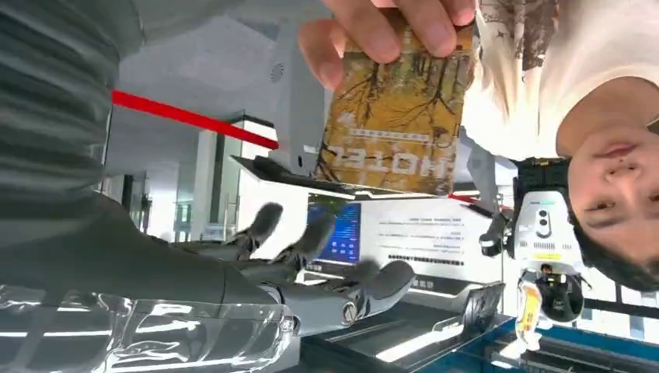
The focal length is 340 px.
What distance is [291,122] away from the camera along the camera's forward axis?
130.3cm

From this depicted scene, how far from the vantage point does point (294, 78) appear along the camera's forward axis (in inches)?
51.17

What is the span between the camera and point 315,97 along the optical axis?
132.8cm

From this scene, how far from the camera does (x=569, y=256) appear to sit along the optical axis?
4.201 feet

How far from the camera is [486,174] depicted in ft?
8.614

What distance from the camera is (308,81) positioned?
1.315 meters
